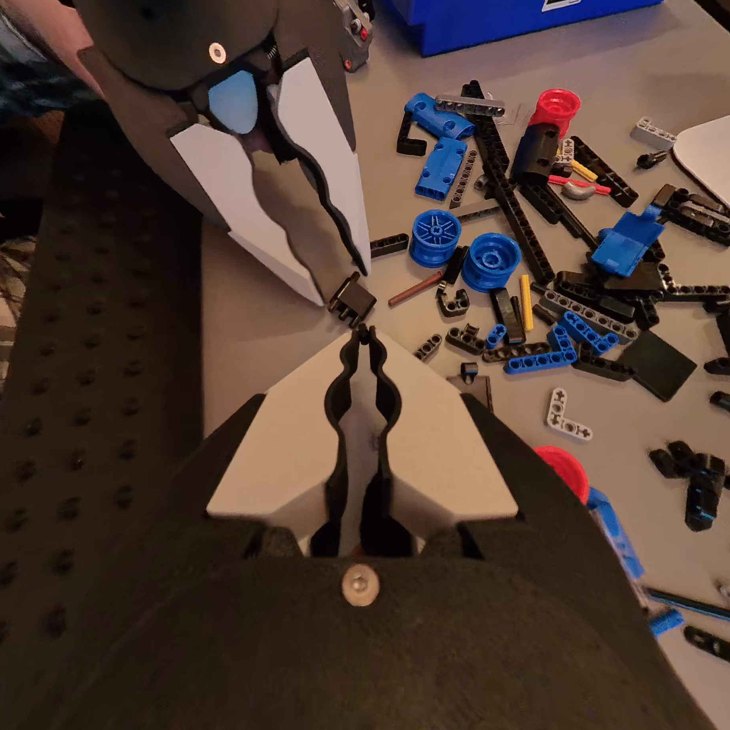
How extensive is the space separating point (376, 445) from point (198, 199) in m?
0.15

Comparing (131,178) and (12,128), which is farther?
(12,128)

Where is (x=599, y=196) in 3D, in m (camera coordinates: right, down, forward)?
(0.172, -0.123, 0.234)

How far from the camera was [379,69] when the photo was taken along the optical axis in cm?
29.5

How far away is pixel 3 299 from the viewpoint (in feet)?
0.66

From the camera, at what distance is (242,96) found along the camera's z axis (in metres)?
0.15

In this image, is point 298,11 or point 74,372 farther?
point 74,372

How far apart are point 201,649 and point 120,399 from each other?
0.16 metres

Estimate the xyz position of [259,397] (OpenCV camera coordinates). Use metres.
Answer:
(-0.031, 0.009, 0.094)

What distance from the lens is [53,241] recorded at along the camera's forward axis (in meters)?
0.20

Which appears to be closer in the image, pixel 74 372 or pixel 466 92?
pixel 74 372

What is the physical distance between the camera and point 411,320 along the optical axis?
0.20 metres

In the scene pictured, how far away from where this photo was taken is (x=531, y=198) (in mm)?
230

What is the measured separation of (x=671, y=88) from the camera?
0.903 feet

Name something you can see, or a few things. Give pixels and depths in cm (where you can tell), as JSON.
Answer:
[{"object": "black pegboard", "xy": [86, 353], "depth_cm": 17.4}, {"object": "brown axle", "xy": [414, 289], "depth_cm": 20.3}, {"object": "tiny black pin", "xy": [363, 333]}, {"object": "blue bin", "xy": [519, 14], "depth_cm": 29.0}, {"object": "red wheel", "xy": [556, 104], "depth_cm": 24.9}]

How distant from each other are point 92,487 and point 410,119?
321mm

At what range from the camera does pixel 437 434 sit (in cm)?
8.1

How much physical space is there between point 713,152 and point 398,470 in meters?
0.36
